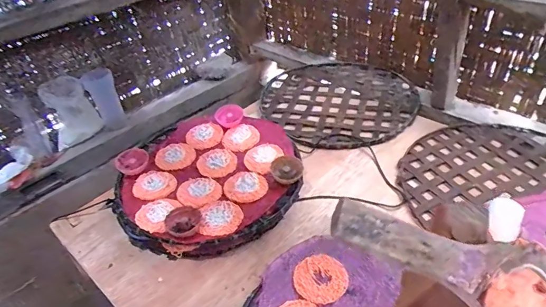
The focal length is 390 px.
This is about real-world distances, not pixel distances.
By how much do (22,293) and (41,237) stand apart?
187mm

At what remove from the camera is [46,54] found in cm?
98.3

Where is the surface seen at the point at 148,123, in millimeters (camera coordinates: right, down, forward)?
(-383, -91, 1180)

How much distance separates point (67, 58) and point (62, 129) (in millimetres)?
194

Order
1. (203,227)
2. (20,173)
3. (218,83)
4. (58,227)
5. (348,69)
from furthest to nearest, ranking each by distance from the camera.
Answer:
(218,83) → (348,69) → (20,173) → (58,227) → (203,227)

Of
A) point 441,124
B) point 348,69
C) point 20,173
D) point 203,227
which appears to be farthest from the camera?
point 348,69

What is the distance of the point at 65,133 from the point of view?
41.66 inches

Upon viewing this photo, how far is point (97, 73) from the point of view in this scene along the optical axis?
3.502 ft

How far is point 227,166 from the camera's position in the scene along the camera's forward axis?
0.785 meters

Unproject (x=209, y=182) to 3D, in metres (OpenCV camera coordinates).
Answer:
(-0.121, 0.055, 0.735)

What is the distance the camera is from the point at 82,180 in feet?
3.457

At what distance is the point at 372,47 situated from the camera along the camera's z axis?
1.149 metres

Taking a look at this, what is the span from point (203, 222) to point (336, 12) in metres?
0.804

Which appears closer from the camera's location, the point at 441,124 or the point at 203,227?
the point at 203,227

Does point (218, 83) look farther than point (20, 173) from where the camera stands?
Yes

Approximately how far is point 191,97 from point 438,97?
75.0cm

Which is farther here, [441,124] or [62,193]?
[62,193]

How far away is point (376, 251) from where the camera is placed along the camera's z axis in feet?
0.742

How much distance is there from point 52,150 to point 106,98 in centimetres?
20.9

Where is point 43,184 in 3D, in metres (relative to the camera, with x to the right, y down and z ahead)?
(-0.600, 0.081, 1.005)

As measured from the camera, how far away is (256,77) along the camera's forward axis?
142.1 cm

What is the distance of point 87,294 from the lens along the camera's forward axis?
1180 mm

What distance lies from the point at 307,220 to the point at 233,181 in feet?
0.508
